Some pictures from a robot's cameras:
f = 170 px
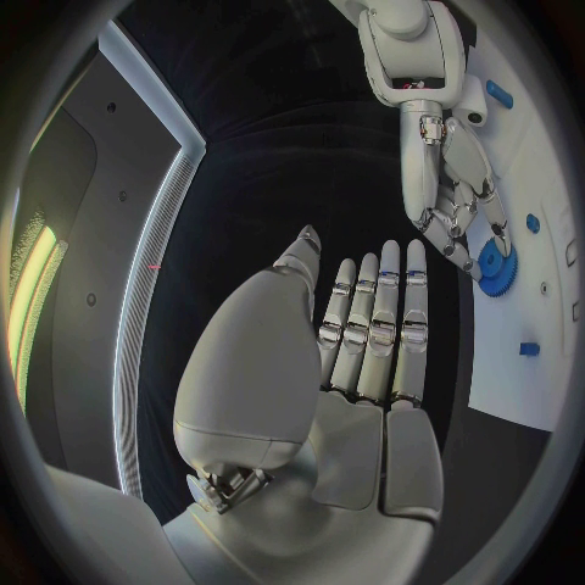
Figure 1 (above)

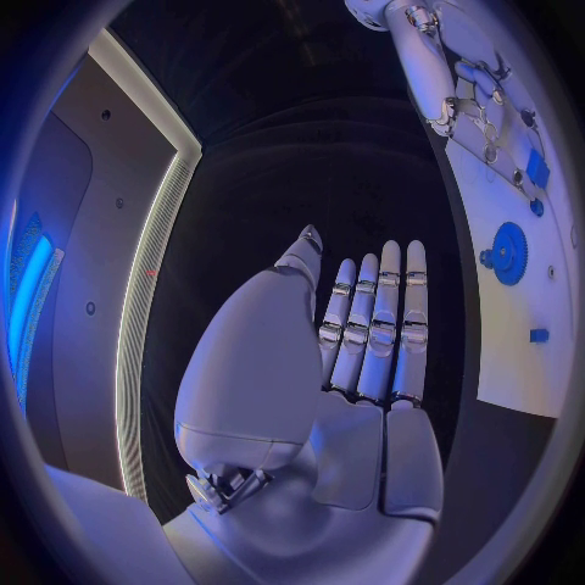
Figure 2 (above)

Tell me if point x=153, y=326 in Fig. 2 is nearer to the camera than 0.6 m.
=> nope
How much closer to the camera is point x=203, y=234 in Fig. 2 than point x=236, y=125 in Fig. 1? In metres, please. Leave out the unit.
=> 0.222
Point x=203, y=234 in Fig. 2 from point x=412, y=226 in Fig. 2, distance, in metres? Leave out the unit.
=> 1.066
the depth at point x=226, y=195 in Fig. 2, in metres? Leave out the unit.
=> 0.899
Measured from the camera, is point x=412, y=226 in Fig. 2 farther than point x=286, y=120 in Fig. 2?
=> nope
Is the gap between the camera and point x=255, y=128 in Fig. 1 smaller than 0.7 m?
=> nope
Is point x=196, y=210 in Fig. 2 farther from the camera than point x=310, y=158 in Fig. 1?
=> yep
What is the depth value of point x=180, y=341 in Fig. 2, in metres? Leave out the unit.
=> 0.788
